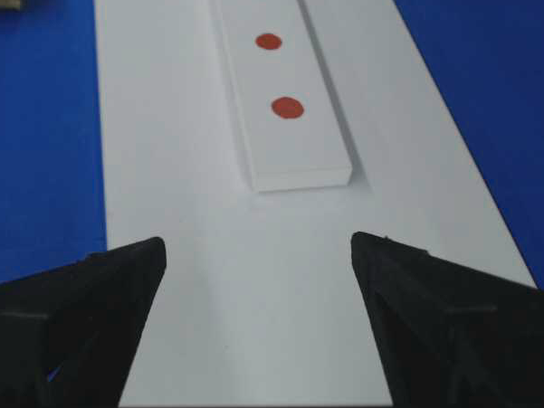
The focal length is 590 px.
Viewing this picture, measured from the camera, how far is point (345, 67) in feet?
1.348

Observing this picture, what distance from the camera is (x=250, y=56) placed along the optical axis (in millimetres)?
376

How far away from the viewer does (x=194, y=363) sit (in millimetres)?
277

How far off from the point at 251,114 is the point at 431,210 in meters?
0.120

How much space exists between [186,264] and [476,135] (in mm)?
213

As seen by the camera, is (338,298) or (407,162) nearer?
(338,298)

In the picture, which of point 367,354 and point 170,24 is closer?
point 367,354

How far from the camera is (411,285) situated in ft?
0.348

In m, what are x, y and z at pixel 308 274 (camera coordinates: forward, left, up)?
(0.313, -0.019, -0.038)

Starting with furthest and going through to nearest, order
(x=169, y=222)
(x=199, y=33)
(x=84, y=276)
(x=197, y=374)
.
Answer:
(x=199, y=33)
(x=169, y=222)
(x=197, y=374)
(x=84, y=276)

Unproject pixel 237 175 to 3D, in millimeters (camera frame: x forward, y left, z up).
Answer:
(347, 20, 17)

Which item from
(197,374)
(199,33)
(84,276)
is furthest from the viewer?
(199,33)

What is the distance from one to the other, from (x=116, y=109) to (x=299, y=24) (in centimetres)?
13.5

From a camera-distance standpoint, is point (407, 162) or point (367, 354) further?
point (407, 162)

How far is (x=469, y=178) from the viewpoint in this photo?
1.199 feet

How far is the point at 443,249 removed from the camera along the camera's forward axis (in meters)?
0.332

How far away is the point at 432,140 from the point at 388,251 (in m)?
0.269

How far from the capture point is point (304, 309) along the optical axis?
0.985 ft

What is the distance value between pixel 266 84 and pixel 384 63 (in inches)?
4.02

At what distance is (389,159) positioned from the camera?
36.7 cm

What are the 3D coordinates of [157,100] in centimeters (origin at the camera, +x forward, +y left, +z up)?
(37.5, 7.3, 6.6)

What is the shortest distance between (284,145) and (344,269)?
7.8cm

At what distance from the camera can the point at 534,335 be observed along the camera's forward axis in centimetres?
8.2
